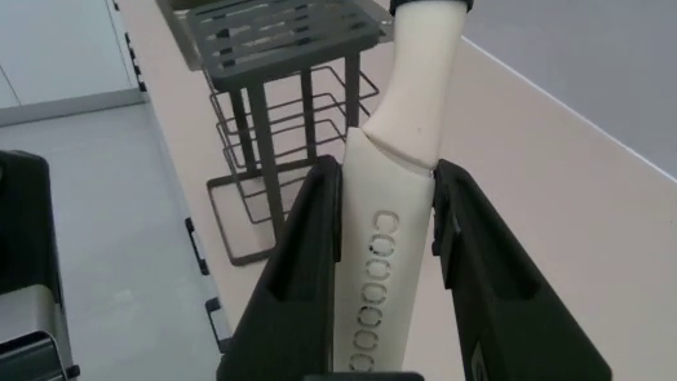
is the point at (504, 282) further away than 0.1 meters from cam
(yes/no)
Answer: No
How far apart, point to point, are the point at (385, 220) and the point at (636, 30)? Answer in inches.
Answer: My estimate is 23.8 inches.
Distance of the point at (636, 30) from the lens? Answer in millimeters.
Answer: Roughly 531 millimeters from the viewpoint.
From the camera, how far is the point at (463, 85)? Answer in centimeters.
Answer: About 58.4 centimeters.
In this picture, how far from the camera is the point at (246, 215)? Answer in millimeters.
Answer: It's about 421 millimeters away.
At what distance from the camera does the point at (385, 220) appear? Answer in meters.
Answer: 0.113 meters, roughly.
